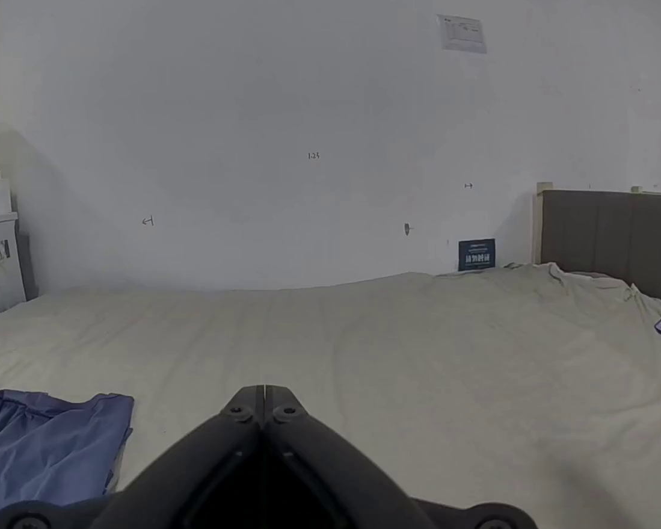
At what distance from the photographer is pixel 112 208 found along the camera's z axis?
112.3cm

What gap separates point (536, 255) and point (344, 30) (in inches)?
46.30

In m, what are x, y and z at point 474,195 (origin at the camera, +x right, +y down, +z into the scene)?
(0.581, -0.262, 1.284)

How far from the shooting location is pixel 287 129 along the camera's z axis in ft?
3.779

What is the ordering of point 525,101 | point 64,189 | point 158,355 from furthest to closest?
point 525,101 > point 64,189 > point 158,355

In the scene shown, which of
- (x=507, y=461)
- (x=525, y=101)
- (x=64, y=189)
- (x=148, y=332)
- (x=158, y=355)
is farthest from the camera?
(x=525, y=101)

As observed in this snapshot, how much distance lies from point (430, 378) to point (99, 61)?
60.93 inches

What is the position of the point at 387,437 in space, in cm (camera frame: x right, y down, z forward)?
(8.5, 23.5, 43.0)

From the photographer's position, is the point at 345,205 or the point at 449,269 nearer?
the point at 345,205

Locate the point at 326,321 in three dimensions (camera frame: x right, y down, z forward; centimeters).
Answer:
(-0.8, 14.2, 84.5)

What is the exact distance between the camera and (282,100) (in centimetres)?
112.8

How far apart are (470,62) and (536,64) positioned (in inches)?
14.70

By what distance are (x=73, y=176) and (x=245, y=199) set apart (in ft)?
2.424

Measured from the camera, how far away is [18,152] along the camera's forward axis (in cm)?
100.6

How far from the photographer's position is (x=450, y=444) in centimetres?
40.7

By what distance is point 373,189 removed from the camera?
1231mm

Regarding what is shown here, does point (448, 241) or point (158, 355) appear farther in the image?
point (448, 241)

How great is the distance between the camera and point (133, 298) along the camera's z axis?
101.3cm

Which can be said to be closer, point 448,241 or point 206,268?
point 206,268

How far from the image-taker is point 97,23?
0.943 meters

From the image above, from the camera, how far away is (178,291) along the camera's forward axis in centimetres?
111.4

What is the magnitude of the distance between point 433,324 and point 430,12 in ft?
3.938

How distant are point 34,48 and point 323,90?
1.352 metres
